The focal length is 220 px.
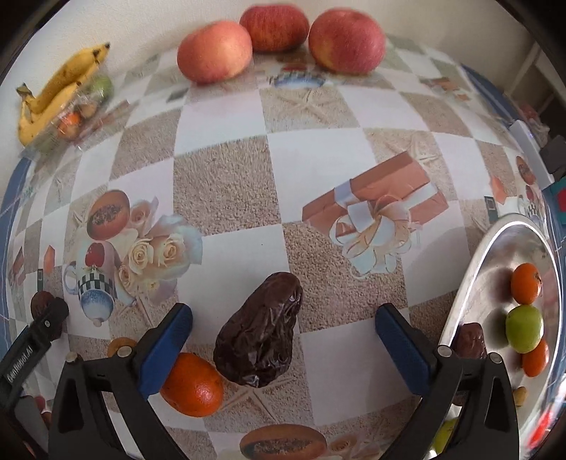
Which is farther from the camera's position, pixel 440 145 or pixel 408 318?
pixel 440 145

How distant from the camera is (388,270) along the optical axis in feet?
0.377

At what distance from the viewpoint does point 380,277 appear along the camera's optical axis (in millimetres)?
114

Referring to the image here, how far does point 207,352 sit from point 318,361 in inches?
2.45

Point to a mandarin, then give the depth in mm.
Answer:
[192, 384], 76 mm

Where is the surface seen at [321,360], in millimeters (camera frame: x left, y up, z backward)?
(-22, -64, -105)

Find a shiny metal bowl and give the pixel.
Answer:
(495, 248)

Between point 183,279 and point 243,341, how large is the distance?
61 millimetres

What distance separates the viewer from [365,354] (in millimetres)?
105

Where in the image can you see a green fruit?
(523, 327)

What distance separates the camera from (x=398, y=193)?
12.2cm

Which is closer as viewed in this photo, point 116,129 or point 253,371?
point 253,371

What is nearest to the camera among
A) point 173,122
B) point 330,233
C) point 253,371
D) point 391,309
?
point 253,371

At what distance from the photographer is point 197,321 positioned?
0.111 meters

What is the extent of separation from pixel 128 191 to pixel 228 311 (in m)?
0.116

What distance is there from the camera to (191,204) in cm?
12.6

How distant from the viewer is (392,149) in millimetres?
128

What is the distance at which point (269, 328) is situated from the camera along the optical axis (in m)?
0.082

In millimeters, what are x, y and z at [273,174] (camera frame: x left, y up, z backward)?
(5, 42, -127)

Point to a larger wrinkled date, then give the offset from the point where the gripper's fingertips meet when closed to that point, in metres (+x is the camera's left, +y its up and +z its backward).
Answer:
(260, 328), offset (0.010, 0.003, 0.049)

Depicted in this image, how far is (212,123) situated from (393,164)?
5.24 inches
